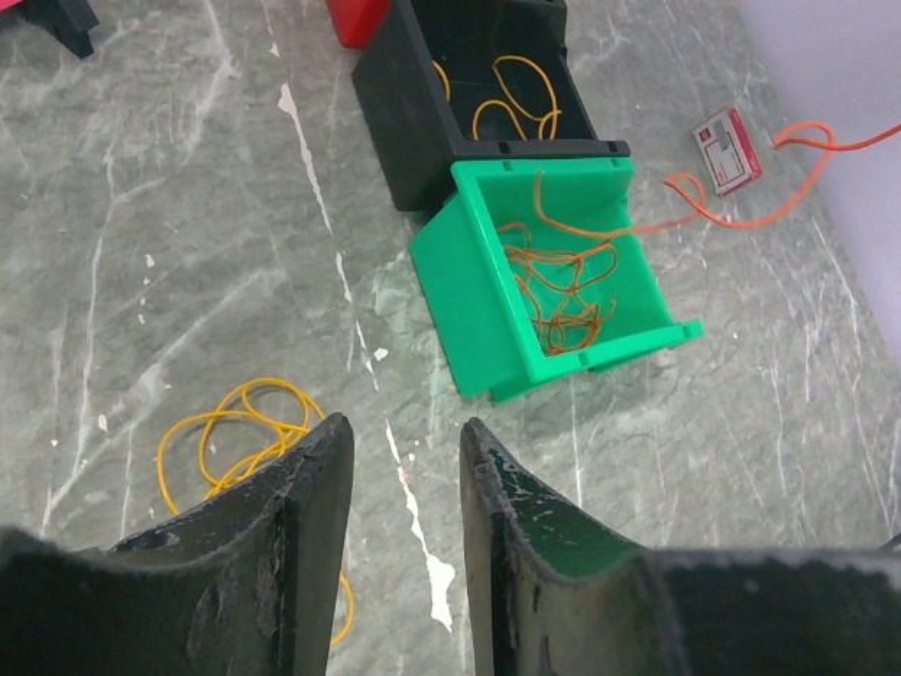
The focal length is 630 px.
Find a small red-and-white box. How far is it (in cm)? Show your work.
Location: (723, 144)
Edges: (713, 116), (741, 186)
Apparent size = sqrt((741 - 713)^2 + (186 - 116)^2) = 75 px
Actual size: about 7.1 cm
Depth = focal length * actual size / apparent size = 630 * 7.1 / 75 = 59.6 cm
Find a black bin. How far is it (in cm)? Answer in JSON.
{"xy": [456, 32], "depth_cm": 39.5}
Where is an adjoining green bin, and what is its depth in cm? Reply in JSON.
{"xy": [480, 310], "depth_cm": 33.4}
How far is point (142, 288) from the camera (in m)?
0.301
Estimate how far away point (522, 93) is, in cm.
45.0
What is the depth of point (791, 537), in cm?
48.3
